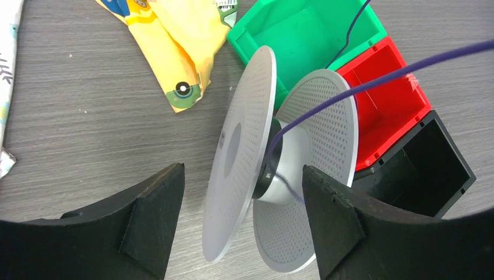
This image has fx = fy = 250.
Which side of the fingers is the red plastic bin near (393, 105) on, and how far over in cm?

Should be 22.9cm right.

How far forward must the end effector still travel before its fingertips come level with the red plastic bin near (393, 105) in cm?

Around 20.9cm forward.

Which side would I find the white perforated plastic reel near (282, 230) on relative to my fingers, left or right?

That's right.

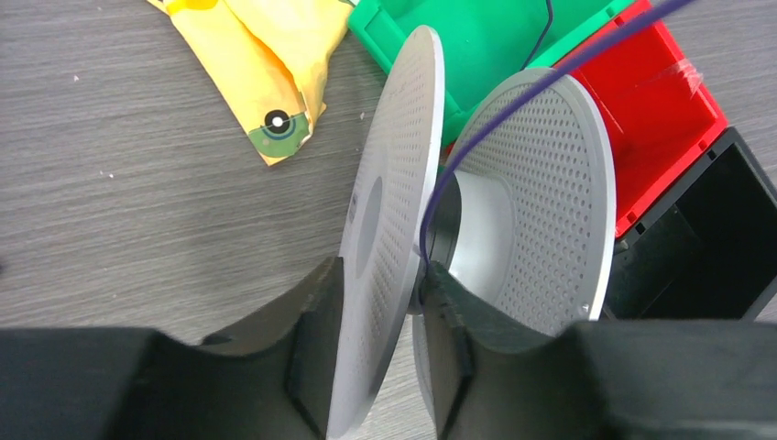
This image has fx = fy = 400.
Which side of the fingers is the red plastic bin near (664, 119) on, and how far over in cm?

Should be 23.4cm right.

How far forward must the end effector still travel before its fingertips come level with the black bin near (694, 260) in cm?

Around 12.9cm forward.

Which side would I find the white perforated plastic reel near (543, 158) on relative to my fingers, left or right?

That's right.

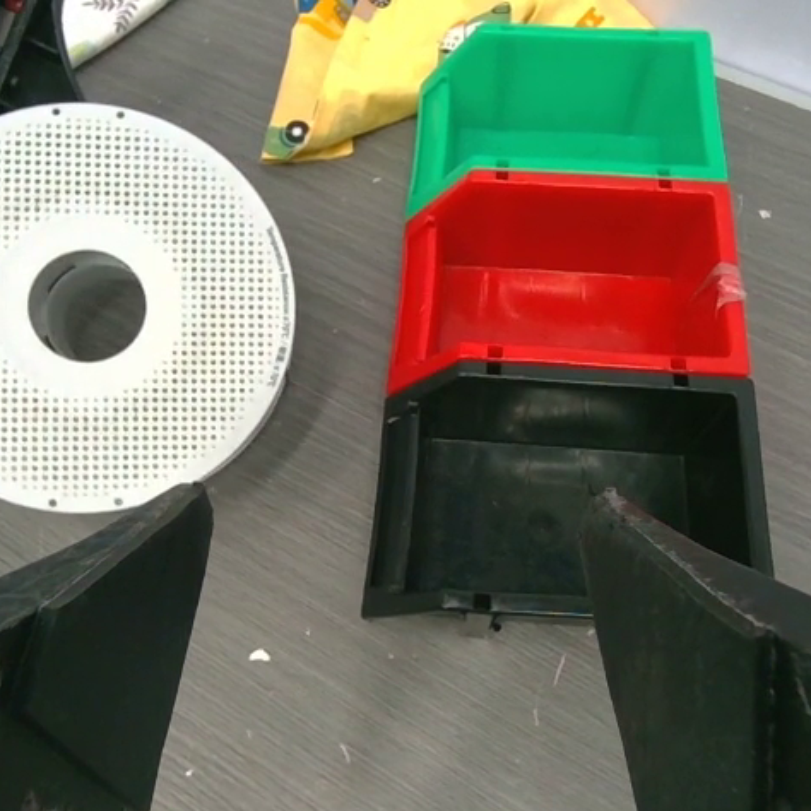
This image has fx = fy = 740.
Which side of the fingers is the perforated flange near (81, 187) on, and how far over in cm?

Should be 14.4cm left.

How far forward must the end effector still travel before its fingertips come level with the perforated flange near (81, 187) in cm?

Around 21.5cm forward.

